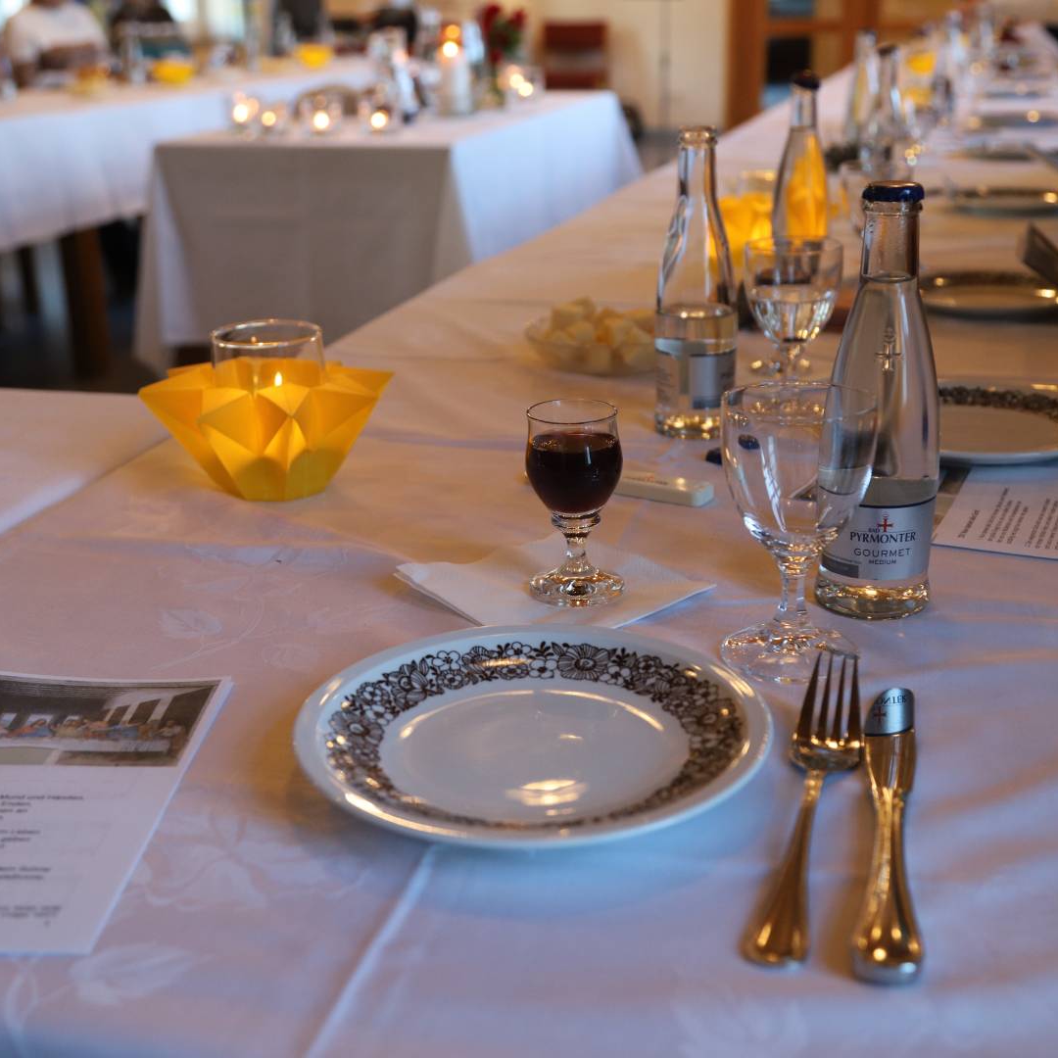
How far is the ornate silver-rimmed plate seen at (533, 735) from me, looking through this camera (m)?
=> Approximately 0.823m.
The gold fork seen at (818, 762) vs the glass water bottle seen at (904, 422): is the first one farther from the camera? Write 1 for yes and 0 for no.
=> 0
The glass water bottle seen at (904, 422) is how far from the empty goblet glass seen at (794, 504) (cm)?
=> Approximately 9.6cm.
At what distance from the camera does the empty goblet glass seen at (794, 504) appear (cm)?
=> Approximately 88.3cm.
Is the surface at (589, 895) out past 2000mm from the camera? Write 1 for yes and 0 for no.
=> 0
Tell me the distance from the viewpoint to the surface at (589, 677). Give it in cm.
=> Approximately 85.8cm.
